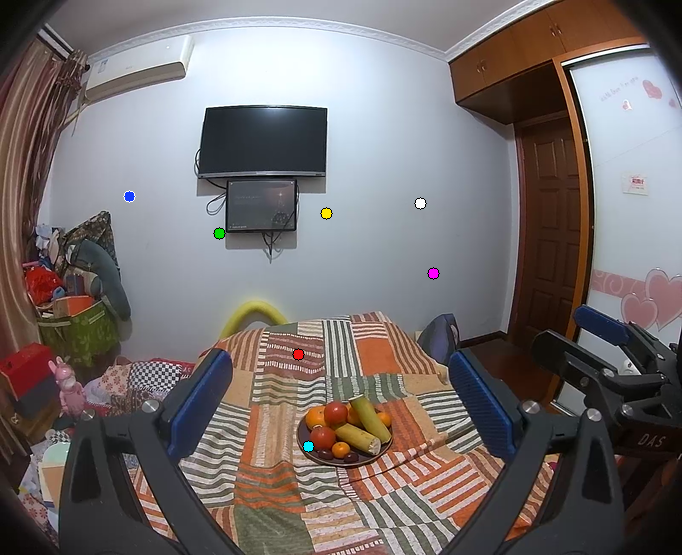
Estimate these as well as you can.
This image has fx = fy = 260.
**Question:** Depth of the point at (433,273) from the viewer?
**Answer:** ~1.79 meters

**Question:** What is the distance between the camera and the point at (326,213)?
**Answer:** ~1.51 meters

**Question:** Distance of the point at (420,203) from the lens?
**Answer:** ~1.67 meters

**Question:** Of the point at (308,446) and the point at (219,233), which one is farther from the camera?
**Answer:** the point at (219,233)

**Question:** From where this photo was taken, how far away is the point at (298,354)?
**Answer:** ~0.73 meters

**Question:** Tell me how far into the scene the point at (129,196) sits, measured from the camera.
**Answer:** ~1.13 meters

